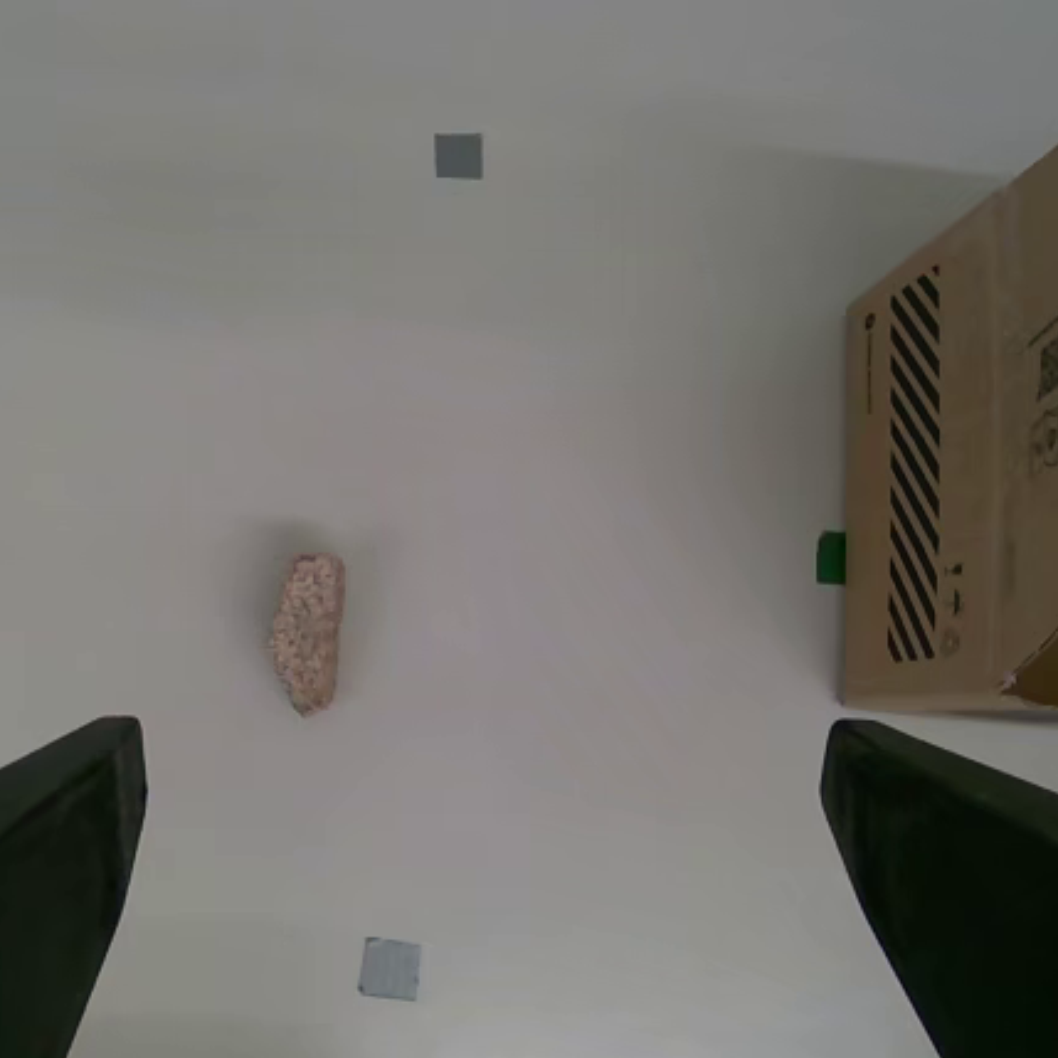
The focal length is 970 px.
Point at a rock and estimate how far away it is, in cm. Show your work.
Location: (304, 642)
Edge pixels: (298, 711), (313, 556)
Apparent span = √((313 − 298)² + (711 − 556)²) = 156 px
True span ≈ 6.7 cm
Depth = focal length × true span ÷ apparent span = 970 × 6.7 ÷ 156 = 41.7 cm
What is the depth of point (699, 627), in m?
0.45
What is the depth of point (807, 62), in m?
0.49
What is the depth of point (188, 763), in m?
0.42
